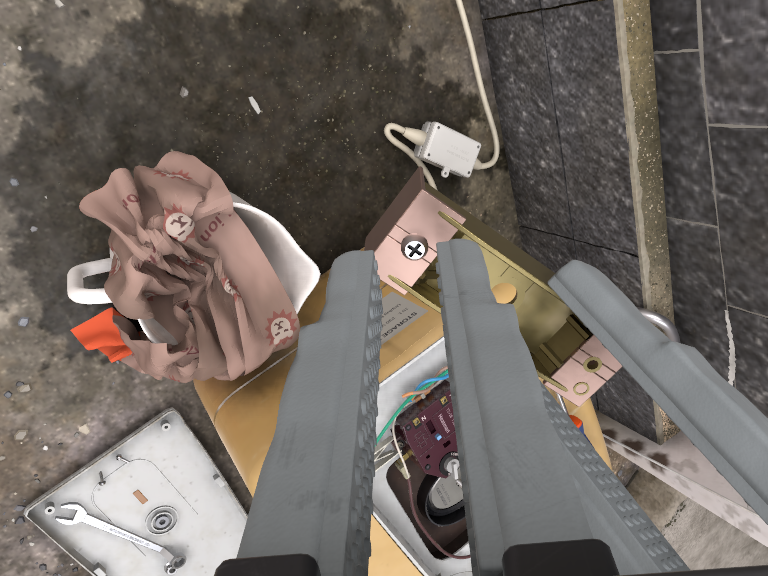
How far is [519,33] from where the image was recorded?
797 millimetres

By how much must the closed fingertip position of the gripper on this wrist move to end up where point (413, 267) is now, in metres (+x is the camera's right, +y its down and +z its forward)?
(0.002, -0.002, 0.021)

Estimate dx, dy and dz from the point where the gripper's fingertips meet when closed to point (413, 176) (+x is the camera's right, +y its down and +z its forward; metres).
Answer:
(0.003, -0.031, 0.029)

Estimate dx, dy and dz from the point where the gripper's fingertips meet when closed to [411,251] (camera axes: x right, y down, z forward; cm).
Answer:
(0.2, -0.7, 1.6)

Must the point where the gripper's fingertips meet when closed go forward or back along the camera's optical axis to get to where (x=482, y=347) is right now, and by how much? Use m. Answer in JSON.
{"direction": "back", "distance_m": 0.054}

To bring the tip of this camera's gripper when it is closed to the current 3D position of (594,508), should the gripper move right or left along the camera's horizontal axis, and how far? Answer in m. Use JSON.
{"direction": "right", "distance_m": 0.049}

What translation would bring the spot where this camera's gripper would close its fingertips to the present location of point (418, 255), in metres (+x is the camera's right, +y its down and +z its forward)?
(0.004, -0.006, 0.015)

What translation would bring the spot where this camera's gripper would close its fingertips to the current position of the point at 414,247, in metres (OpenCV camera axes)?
(0.002, -0.008, 0.014)

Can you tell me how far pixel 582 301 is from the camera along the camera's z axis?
0.179 m

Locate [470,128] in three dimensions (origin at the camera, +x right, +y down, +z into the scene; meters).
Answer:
(0.122, -0.224, 0.888)

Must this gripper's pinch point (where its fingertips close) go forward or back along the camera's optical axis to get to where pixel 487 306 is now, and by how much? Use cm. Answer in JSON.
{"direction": "back", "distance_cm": 4.1}

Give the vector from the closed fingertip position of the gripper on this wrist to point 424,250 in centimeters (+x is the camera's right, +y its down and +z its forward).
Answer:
(0.5, -0.7, 1.4)

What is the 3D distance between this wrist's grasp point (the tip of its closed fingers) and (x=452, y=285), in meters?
0.030

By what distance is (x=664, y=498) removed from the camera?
125.6 centimetres

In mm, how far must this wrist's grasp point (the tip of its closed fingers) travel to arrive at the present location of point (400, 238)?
20

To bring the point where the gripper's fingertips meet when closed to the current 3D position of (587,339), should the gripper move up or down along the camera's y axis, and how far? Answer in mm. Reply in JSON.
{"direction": "down", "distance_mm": 20}

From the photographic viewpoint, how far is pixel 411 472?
0.668 metres
